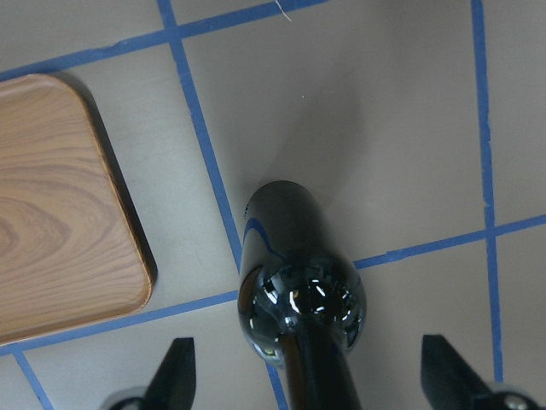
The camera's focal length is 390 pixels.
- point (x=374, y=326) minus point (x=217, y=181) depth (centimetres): 6.1
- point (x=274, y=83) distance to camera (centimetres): 32.2
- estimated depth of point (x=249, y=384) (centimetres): 42.3
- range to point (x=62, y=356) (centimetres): 39.6
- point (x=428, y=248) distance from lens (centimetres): 38.2
